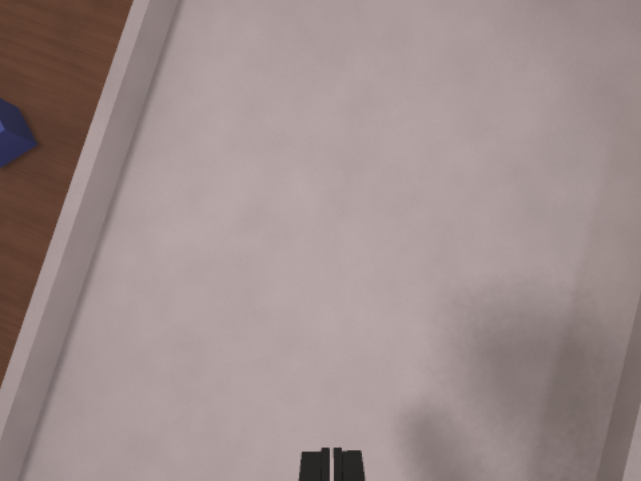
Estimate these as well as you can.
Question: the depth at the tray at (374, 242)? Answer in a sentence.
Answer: The tray at (374, 242) sits about 21.6 cm away.

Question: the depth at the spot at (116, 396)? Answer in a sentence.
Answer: The spot at (116, 396) sits about 22.3 cm away.

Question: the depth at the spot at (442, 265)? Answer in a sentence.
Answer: The spot at (442, 265) sits about 21.1 cm away.

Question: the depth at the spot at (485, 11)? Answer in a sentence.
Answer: The spot at (485, 11) sits about 22.1 cm away.

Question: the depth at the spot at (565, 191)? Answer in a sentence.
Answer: The spot at (565, 191) sits about 20.8 cm away.

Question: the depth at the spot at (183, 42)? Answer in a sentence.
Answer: The spot at (183, 42) sits about 23.8 cm away.

